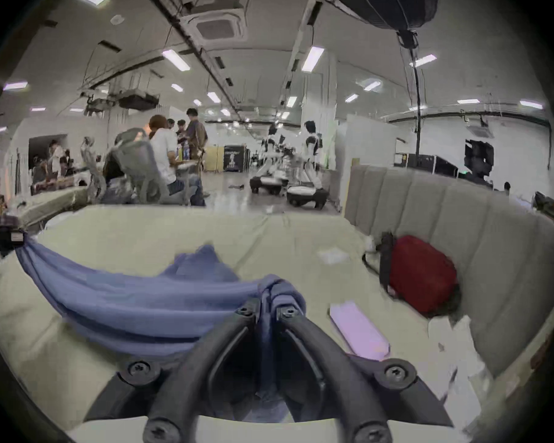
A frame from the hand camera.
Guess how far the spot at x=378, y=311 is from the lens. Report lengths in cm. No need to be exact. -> 34 cm.
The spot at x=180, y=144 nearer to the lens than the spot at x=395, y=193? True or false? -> False.
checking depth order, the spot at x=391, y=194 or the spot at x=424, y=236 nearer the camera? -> The spot at x=424, y=236.
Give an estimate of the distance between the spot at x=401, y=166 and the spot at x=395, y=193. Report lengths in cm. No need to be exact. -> 411 cm.
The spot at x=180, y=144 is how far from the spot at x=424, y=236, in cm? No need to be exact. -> 225 cm.
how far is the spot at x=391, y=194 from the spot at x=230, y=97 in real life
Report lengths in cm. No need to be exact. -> 800 cm.
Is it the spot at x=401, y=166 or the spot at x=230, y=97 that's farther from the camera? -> The spot at x=230, y=97.
